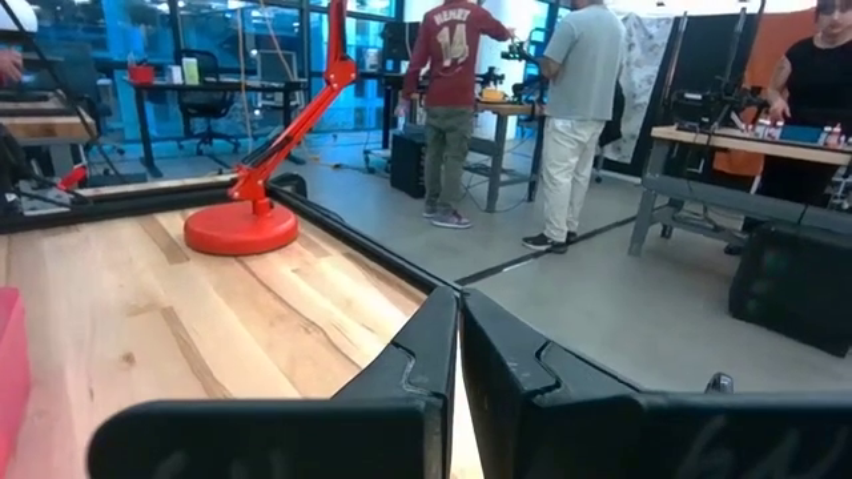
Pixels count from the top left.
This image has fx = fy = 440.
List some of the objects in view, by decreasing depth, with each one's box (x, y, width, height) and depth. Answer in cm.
- black office chair: [178, 49, 62, 107], 352.2 cm
- black box: [390, 133, 36, 67], 332.8 cm
- red cup: [128, 65, 26, 19], 309.5 cm
- black box: [730, 224, 122, 133], 181.8 cm
- red desk lamp: [184, 0, 173, 255], 58.3 cm
- wooden workbench: [0, 210, 482, 269], 40.9 cm

